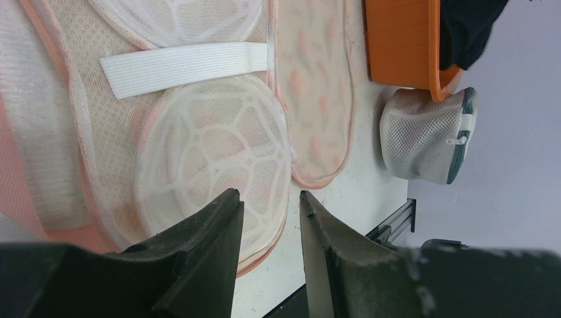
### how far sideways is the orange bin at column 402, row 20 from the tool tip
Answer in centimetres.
16.7 cm right

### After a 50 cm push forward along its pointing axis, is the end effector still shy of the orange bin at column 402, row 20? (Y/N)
N

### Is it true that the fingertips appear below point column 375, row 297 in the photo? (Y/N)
N

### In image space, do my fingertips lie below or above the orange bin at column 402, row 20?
below

